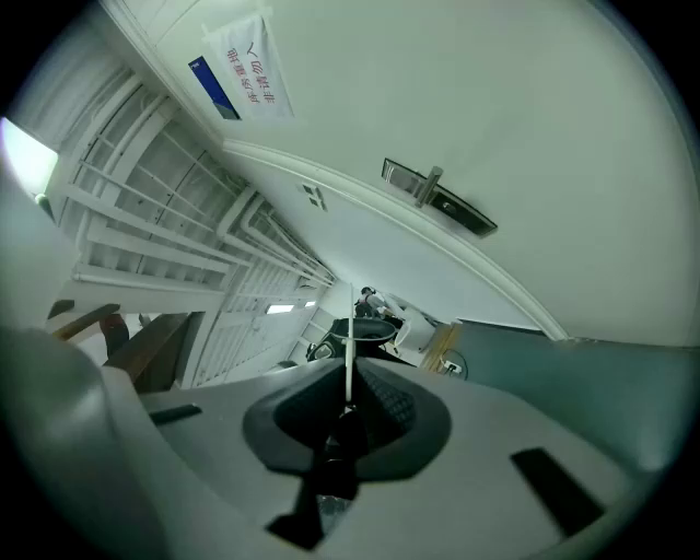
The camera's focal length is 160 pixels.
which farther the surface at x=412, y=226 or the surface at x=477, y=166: The surface at x=412, y=226
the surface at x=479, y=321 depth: 1117 mm
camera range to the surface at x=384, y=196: 512 mm
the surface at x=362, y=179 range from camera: 489 mm
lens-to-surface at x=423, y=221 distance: 512 mm
